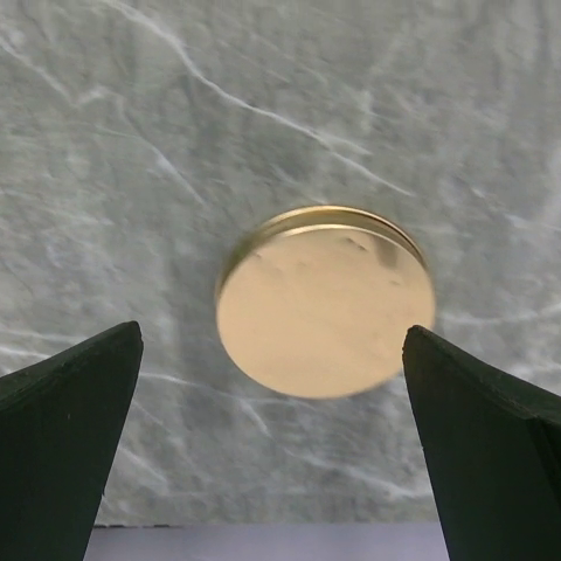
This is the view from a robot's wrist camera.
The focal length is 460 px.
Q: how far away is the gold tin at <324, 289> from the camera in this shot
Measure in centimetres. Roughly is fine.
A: Roughly 16 centimetres.
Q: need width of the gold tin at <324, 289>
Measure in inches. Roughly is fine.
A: Close to 3 inches.
